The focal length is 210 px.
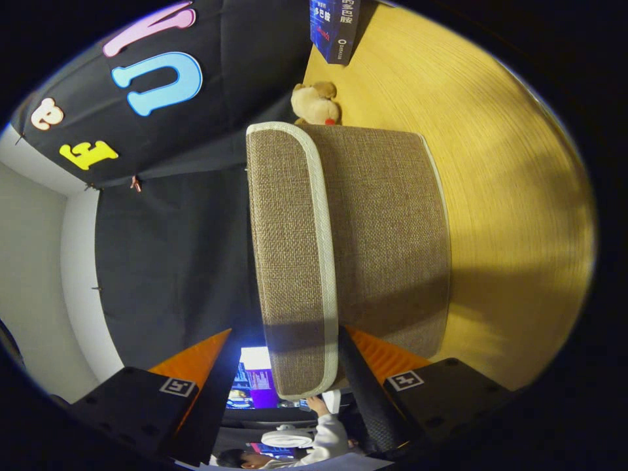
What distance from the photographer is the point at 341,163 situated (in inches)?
6.12

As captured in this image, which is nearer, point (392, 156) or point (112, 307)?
point (392, 156)

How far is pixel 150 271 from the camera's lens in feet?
2.852

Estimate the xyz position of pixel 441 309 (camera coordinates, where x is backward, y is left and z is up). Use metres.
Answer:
(-0.177, -0.131, -0.081)

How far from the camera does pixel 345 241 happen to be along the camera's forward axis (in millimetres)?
153

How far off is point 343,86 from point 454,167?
31.8cm

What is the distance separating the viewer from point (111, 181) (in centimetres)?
85.8

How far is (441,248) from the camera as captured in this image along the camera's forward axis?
179mm

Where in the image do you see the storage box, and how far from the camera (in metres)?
(387,242), 0.162 metres

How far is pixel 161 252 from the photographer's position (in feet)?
2.973

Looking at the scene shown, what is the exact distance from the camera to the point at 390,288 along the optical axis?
0.529 ft

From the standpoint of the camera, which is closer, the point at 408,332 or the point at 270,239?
the point at 270,239

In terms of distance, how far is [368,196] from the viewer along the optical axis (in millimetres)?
160

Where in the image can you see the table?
(518, 197)

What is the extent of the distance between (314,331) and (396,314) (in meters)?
0.077

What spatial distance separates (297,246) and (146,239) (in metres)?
1.165

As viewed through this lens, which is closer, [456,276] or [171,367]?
[171,367]

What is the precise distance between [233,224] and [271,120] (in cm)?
60.8

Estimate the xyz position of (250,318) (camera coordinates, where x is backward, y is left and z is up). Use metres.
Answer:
(-0.936, 0.301, -0.461)
